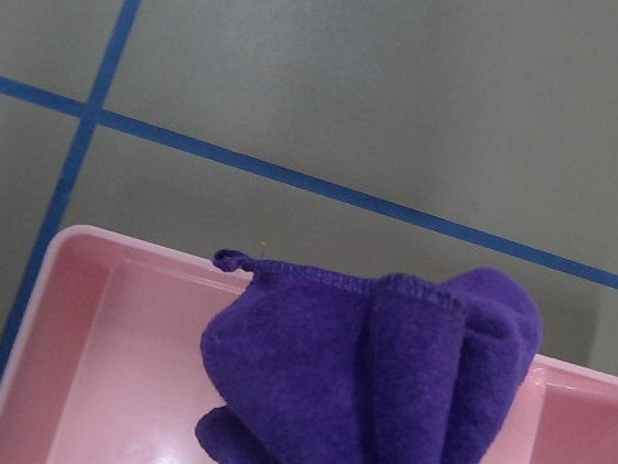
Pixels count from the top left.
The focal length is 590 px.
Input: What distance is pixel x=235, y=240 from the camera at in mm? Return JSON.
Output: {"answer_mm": 382}
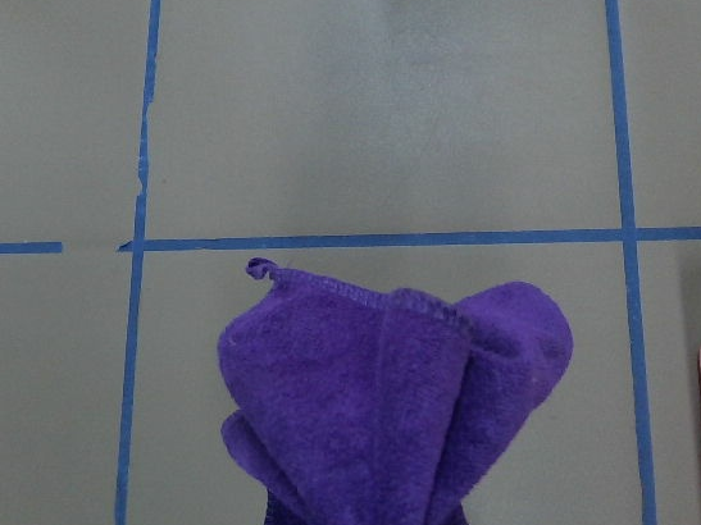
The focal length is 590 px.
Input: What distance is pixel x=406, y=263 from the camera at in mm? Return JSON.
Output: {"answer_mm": 476}
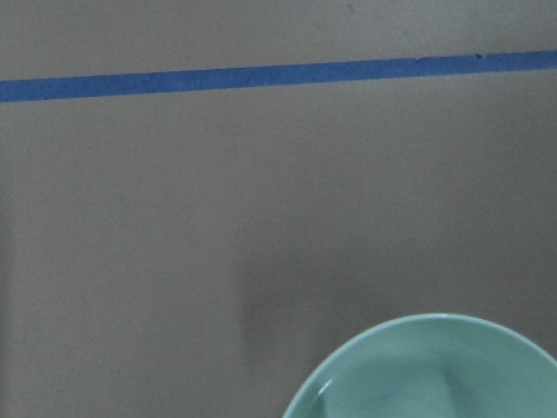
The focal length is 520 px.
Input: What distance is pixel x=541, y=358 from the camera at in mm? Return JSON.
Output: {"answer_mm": 181}
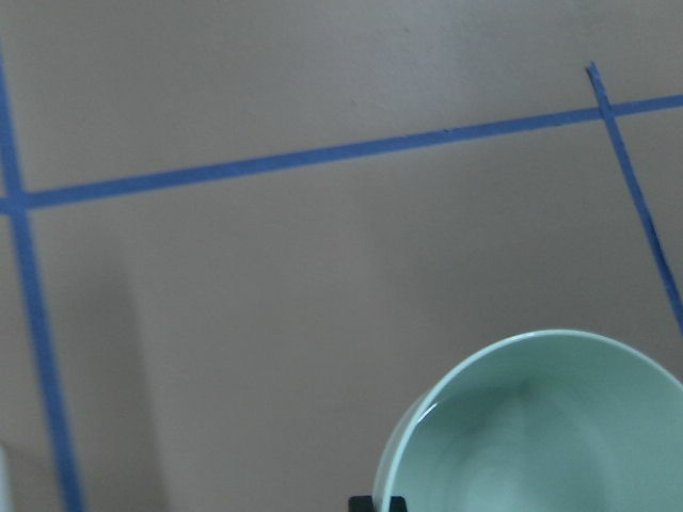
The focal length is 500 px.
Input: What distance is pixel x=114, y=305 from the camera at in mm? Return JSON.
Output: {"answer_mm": 273}
